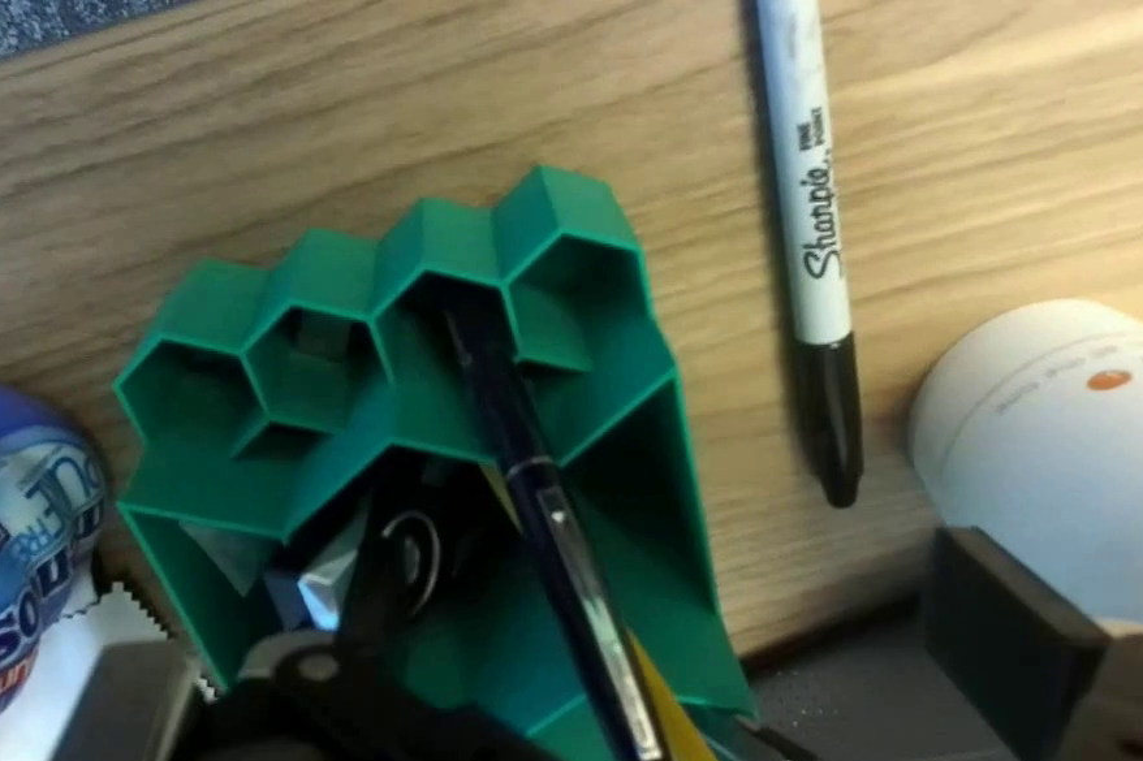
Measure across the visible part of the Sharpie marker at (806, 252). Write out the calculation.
Physical size ~ 1.3 cm
Endpoints: (776, 256), (841, 249)
Apparent size = sqrt((841 - 776)**2 + (256 - 249)**2) = 65 px
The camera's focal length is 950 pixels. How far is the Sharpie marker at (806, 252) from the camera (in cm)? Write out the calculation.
Depth = focal length * physical size / apparent size = 950 * 1.3 / 65 = 19.0 cm
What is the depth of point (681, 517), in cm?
19.4
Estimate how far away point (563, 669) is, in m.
0.18
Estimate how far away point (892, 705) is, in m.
0.26
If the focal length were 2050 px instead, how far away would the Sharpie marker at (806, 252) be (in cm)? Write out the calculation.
Depth = focal length * physical size / apparent size = 2050 * 1.3 / 65 = 41.0 cm
